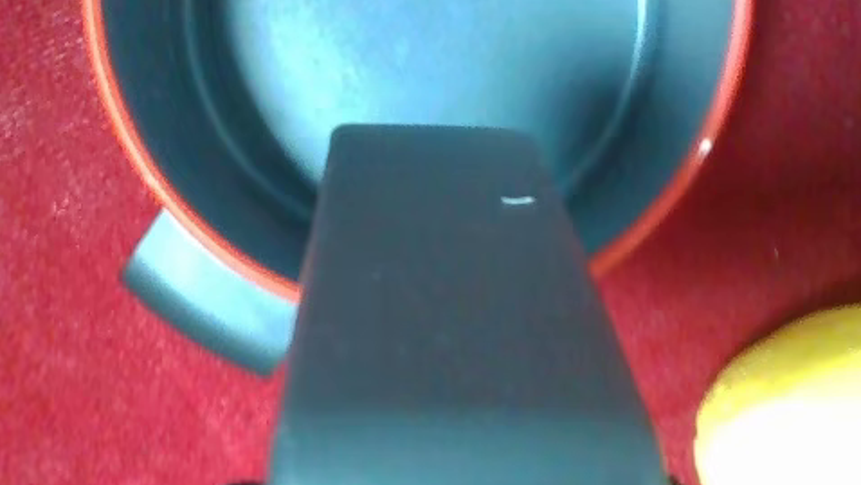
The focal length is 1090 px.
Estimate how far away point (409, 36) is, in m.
0.307
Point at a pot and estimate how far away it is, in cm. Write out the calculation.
Pixel: (696, 136)
Endpoints: (108, 110), (726, 110)
Size in the image = 726 − 108 = 618 px
Real size ≈ 13.7 cm
Distance = focal length × real size / size in the image = 1090 × 13.7 / 618 = 24.2 cm
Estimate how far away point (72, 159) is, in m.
0.322
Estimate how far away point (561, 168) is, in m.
0.313
